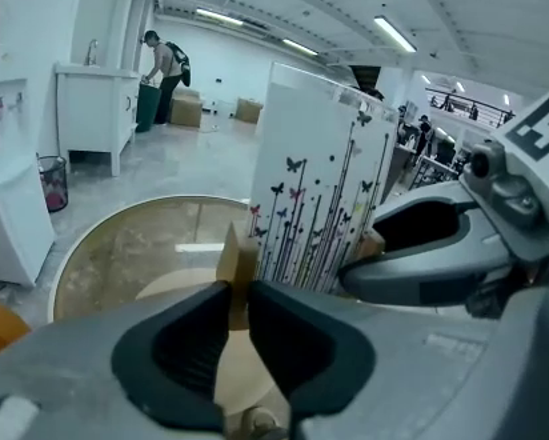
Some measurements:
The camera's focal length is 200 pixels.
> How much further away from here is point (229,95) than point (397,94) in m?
Around 0.65 meters, I think.
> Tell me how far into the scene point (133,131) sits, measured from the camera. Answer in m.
Looks like 1.75 meters.
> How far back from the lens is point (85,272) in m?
Approximately 0.29 meters.
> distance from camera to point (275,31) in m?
It's roughly 3.57 meters from the lens.
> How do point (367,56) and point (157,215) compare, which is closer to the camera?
point (157,215)
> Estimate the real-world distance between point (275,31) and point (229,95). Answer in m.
Just about 2.00 meters.
